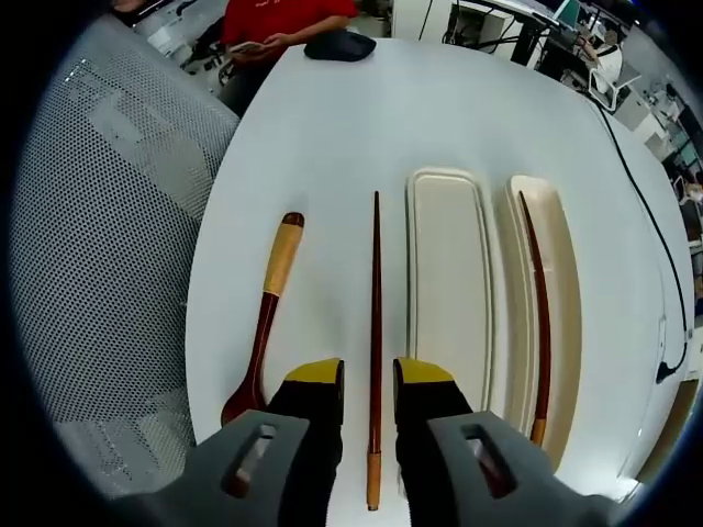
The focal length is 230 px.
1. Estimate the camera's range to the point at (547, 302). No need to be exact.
12 cm
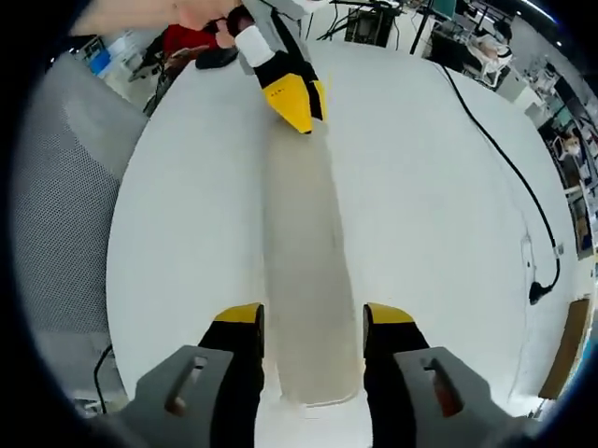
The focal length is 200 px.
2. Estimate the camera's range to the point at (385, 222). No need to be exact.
17 cm
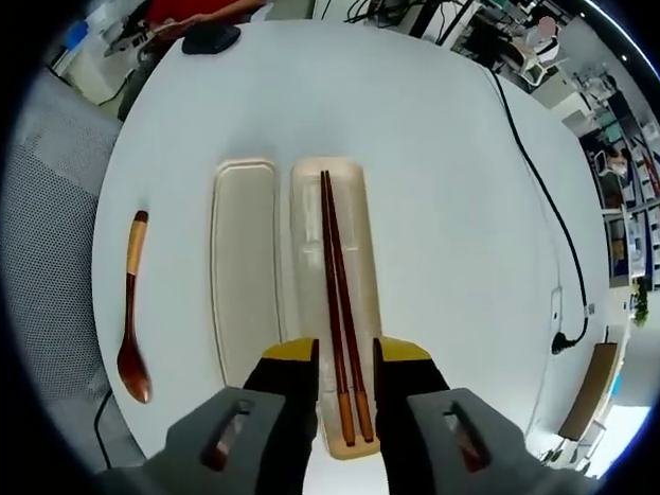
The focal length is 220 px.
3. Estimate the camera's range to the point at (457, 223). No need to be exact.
19 cm
